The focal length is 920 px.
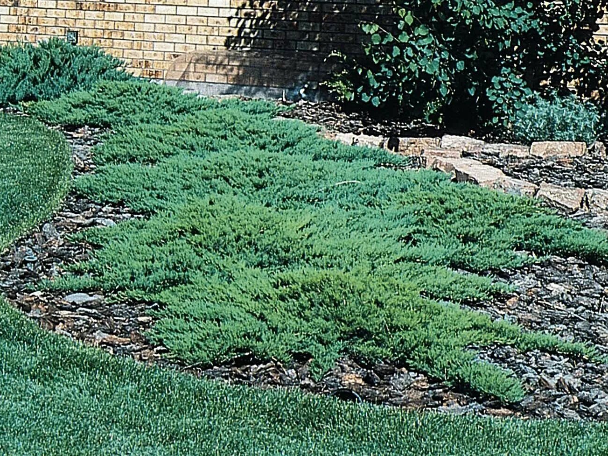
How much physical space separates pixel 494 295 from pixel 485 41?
4.05 m

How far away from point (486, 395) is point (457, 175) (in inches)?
124

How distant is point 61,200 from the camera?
5.62 m

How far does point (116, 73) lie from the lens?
890 cm

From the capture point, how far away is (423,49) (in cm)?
758

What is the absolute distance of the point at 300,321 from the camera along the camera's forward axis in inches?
157

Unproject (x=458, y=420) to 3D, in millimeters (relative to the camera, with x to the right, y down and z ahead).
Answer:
(548, 680, 3247)

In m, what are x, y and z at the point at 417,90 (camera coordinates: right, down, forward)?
(1.01, -1.22, 8.13)

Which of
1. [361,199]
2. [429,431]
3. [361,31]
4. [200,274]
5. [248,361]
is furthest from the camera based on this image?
[361,31]

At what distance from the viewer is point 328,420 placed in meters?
3.17

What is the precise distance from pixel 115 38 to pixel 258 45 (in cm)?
179

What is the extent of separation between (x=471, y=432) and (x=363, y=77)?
19.5ft

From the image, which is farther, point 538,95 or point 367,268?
point 538,95

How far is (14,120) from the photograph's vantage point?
24.8 ft

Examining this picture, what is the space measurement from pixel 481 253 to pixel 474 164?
1882 mm

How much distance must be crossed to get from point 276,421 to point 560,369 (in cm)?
131

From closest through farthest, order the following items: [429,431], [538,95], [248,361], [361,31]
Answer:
[429,431]
[248,361]
[538,95]
[361,31]

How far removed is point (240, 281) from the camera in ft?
14.5

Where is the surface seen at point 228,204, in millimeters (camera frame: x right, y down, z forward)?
(-447, -141, 5458)

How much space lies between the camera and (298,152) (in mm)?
6895

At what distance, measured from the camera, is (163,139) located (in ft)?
22.9

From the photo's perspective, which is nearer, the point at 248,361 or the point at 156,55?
the point at 248,361

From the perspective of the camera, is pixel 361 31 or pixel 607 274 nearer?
pixel 607 274
